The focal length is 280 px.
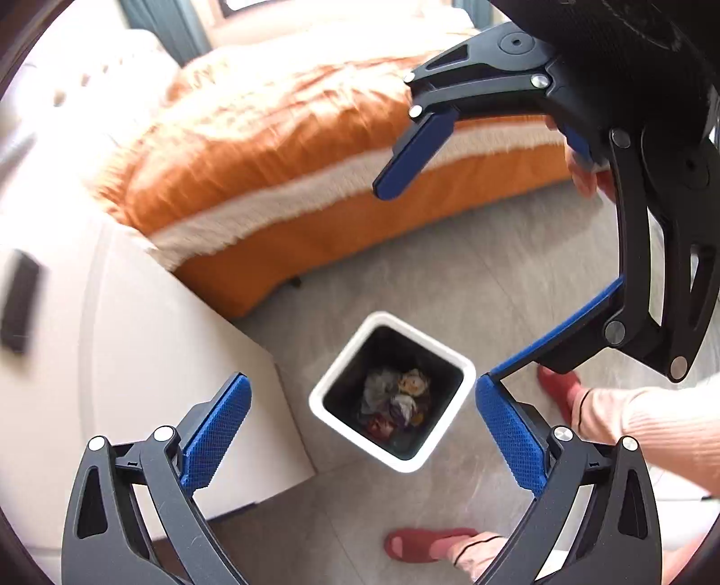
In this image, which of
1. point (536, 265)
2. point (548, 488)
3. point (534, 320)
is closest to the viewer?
point (548, 488)

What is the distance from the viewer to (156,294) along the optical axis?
28.6 centimetres

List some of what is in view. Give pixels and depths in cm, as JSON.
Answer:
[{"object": "orange cover", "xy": [293, 157], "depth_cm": 43.8}, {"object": "white cabinet", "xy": [157, 360], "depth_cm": 24.4}]

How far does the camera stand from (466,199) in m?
0.725

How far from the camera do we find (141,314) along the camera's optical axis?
24.4 centimetres

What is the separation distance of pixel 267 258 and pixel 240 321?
32.2 cm

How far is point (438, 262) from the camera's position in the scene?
84.3 cm

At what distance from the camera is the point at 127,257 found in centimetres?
24.0

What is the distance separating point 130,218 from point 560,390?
1091 millimetres

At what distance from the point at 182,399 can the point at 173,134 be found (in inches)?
27.60

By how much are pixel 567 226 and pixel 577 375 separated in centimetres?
61.1

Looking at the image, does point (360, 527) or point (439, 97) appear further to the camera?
point (360, 527)

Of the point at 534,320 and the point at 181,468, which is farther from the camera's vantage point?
the point at 534,320

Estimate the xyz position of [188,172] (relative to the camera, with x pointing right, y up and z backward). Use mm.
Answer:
(-322, 239, -404)

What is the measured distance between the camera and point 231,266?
0.565 meters

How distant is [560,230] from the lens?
84.5 centimetres

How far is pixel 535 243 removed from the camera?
832 millimetres

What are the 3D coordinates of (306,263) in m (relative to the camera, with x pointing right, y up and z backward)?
(-0.144, 0.096, -0.714)
